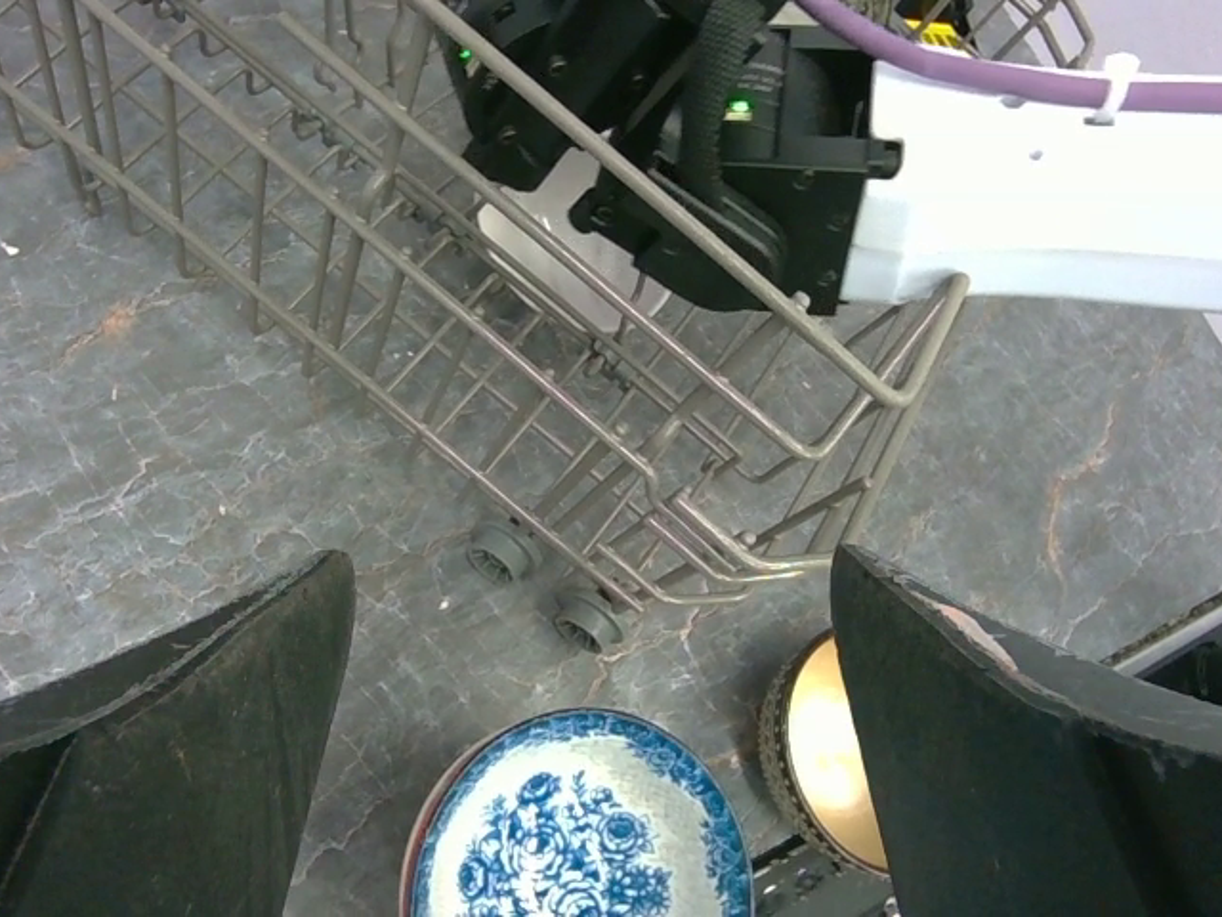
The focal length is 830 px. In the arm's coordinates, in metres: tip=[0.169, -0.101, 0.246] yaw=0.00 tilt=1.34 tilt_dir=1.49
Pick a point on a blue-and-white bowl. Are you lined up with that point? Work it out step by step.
Blue-and-white bowl: pixel (583, 830)
Spot straight below the gripper: (403, 732)
Gap right in the image: about 0.065 m
Gap up in the image: about -0.039 m
Image right, in the arm's axes = (cos(yaw), sin(yaw)) = (cos(0.00), sin(0.00)) = (1.000, 0.000)
Image up, in the arm's axes = (-sin(yaw), cos(yaw)) = (0.000, 1.000)
Move = gap right * image right + gap up * image up = 0.065 * (1.000, 0.000) + (-0.039) * (0.000, 1.000) = (0.065, -0.039) m
Goal = tip + move = (0.169, -0.101) + (0.065, -0.039) = (0.234, -0.140) m
Length of the move = sqrt(0.065^2 + (-0.039)^2) = 0.076 m
Lined up (within 0.02 m)? 0.076 >= 0.02, so no
